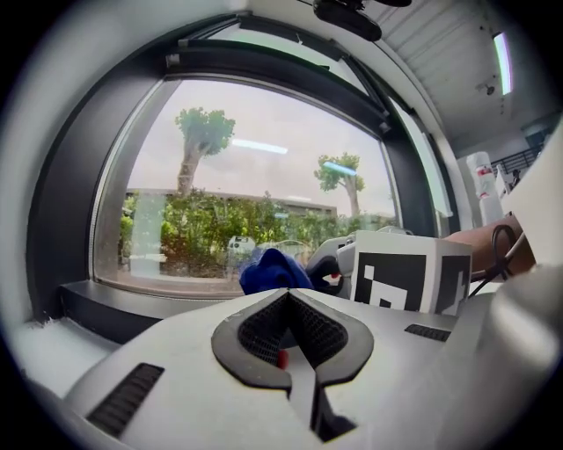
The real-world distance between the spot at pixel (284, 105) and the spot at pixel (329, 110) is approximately 17 centimeters.
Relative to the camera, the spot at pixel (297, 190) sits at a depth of 36 centimeters.
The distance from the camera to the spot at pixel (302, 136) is 37 centimeters.
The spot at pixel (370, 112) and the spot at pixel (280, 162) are 43 centimeters apart.
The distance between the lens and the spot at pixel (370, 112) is 37 centimeters.
